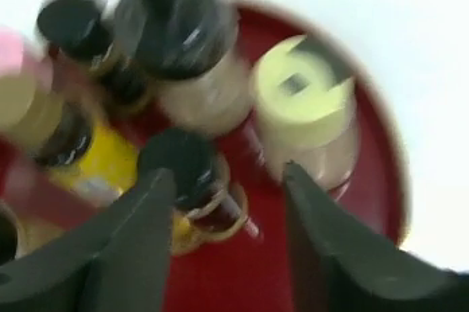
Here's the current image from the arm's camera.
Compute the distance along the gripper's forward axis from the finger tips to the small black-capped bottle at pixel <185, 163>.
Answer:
Still 6.3 centimeters.
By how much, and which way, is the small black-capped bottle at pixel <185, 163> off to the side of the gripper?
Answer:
2.3 centimeters left to line up with the small black-capped bottle at pixel <185, 163>.
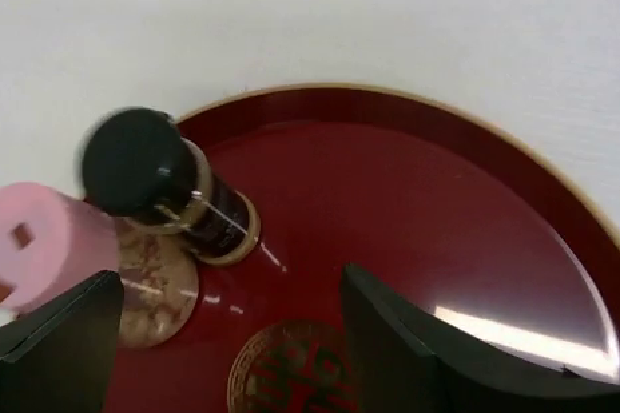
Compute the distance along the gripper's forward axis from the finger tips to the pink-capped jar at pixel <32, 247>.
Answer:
Still 2.6 centimeters.
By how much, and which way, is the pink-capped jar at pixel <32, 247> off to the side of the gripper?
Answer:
6.9 centimeters left to line up with the pink-capped jar at pixel <32, 247>.
